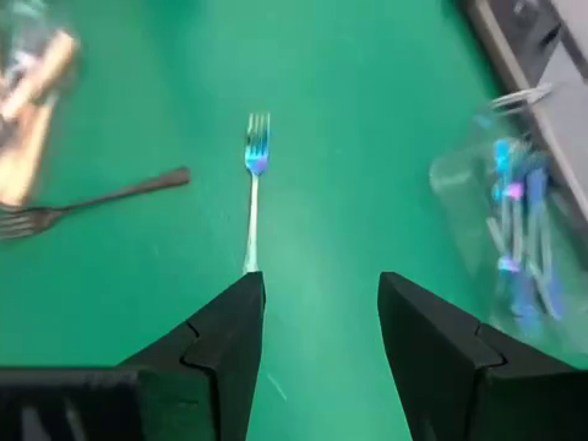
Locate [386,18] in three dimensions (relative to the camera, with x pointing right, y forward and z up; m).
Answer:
(0.128, 0.558, 0.280)

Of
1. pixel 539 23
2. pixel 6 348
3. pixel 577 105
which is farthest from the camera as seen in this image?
pixel 539 23

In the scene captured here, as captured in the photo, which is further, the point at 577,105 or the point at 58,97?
the point at 577,105

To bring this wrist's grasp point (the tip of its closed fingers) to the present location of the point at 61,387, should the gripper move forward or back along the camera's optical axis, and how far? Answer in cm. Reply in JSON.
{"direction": "back", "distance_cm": 7.5}

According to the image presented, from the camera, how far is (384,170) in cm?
48.9

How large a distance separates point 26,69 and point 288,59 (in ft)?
1.00

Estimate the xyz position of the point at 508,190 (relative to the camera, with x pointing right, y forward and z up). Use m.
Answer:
(0.263, 0.497, 0.037)

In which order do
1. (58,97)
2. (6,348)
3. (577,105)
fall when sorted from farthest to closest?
1. (577,105)
2. (58,97)
3. (6,348)

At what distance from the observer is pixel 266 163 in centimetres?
46.2

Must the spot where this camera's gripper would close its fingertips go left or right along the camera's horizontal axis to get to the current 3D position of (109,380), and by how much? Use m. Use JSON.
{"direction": "left", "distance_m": 0.023}

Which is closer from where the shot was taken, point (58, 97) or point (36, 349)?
point (36, 349)

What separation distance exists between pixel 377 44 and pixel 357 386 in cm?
43.1

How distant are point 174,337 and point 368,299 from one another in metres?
0.39

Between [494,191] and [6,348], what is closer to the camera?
[6,348]

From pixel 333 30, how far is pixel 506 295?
0.40 metres

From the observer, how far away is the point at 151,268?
407 millimetres

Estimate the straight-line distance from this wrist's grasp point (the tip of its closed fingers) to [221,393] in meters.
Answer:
0.05

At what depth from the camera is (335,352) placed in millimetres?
419

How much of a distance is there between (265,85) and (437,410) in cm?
46.8

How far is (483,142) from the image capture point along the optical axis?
0.52m

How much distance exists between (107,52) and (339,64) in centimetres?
28.8

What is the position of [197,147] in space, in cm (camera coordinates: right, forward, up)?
(-11.0, 45.2, 8.3)

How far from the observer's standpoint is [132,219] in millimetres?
417

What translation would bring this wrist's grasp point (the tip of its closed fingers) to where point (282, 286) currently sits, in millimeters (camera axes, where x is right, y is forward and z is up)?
(-19, 318, -51)

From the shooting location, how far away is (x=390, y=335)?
0.10 m

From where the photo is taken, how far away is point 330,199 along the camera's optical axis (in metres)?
0.47

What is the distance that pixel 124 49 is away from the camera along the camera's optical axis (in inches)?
18.46
